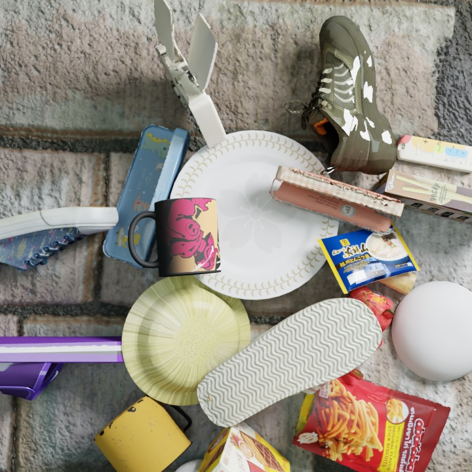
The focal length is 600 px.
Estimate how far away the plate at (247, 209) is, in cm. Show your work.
Edges: (255, 130), (255, 300)
Physical size ≈ 24.4 cm
Size in pixels = 300 − 130 = 170 px
Distance from the camera = focal length × physical size / size in pixels = 600 × 24.4 / 170 = 86.1 cm
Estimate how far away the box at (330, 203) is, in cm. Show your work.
Edges: (275, 176), (400, 216)
Physical size ≈ 18.3 cm
Size in pixels = √((400 − 275)² + (216 − 176)²) = 131 px
Distance from the camera = focal length × physical size / size in pixels = 600 × 18.3 / 131 = 83.8 cm
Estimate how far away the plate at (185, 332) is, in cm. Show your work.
Edges: (235, 298), (149, 396)
Physical size ≈ 18.0 cm
Size in pixels = √((235 − 149)² + (396 − 298)²) = 130 px
Distance from the camera = focal length × physical size / size in pixels = 600 × 18.0 / 130 = 83.1 cm
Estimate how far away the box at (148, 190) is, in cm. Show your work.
Edges: (168, 129), (123, 261)
Physical size ≈ 20.0 cm
Size in pixels = √((168 − 123)² + (261 − 129)²) = 139 px
Distance from the camera = focal length × physical size / size in pixels = 600 × 20.0 / 139 = 86.3 cm
